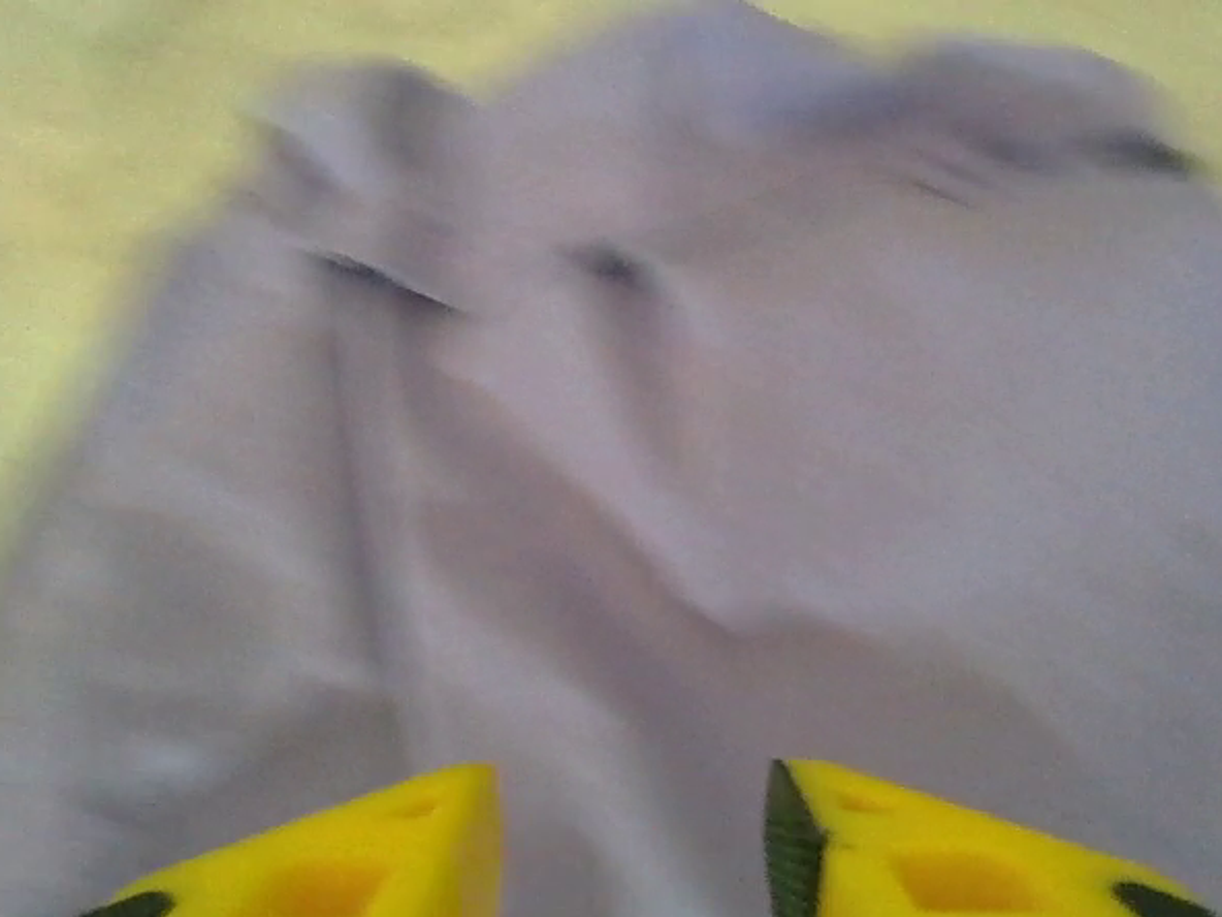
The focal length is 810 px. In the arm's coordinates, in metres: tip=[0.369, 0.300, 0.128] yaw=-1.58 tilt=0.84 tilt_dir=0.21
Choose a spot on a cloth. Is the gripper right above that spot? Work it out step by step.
Cloth: pixel (729, 397)
Where the gripper would land: (742, 801)
Offset right in the image ~ 0.002 m
Offset up in the image ~ 0.108 m
Image right, in the arm's axes = (cos(yaw), sin(yaw)) = (cos(-1.58), sin(-1.58)) = (-0.009, -1.000)
Image up, in the arm's axes = (-sin(yaw), cos(yaw)) = (1.000, -0.009)
Move = offset right * image right + offset up * image up = 0.002 * (-0.009, -1.000) + 0.108 * (1.000, -0.009) = (0.108, -0.003) m
New position = tip + move = (0.369, 0.300) + (0.108, -0.003) = (0.477, 0.297) m
Length of the move = sqrt(0.108**2 + (-0.003)**2) = 0.108 m
Lined up (within 0.02 m)? 0.108 >= 0.02, so no
